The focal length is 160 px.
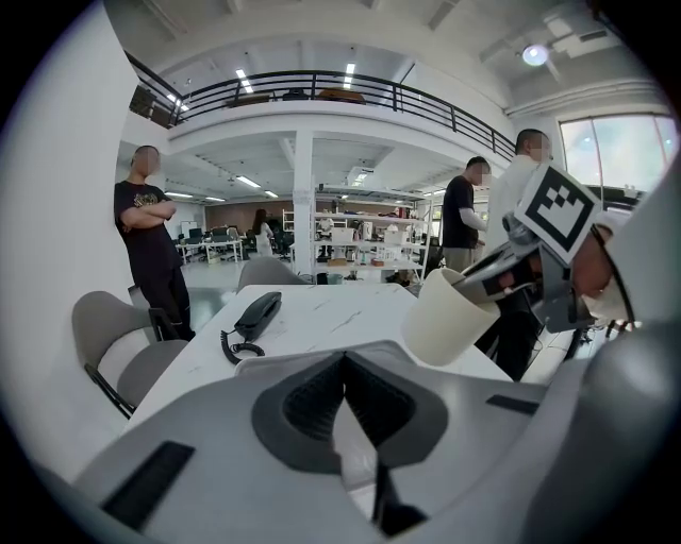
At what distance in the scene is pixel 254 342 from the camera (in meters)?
0.331

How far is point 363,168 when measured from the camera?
2095 millimetres

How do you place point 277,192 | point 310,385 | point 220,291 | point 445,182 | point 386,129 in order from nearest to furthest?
1. point 310,385
2. point 386,129
3. point 220,291
4. point 445,182
5. point 277,192

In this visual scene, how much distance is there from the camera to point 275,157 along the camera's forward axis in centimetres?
307.6

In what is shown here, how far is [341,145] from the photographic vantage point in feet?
8.512

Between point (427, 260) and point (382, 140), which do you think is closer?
point (382, 140)

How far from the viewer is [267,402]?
5.0 cm

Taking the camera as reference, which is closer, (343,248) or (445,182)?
(343,248)

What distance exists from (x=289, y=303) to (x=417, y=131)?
10.080 ft

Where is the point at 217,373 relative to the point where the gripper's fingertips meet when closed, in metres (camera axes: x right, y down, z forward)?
(-0.241, 0.140, 0.122)

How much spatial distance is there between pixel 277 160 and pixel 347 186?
237.4 cm

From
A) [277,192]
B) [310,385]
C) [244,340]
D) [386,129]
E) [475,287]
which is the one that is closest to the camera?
[310,385]

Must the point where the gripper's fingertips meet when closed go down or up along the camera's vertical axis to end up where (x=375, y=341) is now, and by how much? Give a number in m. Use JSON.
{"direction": "down", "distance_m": 0.099}

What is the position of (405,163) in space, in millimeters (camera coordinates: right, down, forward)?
(1441, -2393, 2954)

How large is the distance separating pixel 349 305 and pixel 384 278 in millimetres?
2582

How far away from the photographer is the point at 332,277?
7.249ft

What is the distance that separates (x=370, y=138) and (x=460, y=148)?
171.1 centimetres

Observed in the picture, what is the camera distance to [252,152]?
8.862 ft

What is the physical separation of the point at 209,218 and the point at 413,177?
7.042 m

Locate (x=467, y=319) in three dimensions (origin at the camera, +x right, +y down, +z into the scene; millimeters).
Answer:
(115, 42, 119)

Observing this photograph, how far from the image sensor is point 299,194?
2.064 metres

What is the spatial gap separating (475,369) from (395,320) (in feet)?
0.800

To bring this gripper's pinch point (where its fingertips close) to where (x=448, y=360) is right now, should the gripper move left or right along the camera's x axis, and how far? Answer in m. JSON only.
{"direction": "right", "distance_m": 0.114}

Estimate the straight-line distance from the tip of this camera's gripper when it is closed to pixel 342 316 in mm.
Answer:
368

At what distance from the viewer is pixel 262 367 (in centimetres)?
25.2

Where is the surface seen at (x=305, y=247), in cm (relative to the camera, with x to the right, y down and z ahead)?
(-48.4, -36.6, 224.9)

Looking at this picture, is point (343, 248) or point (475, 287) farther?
point (343, 248)
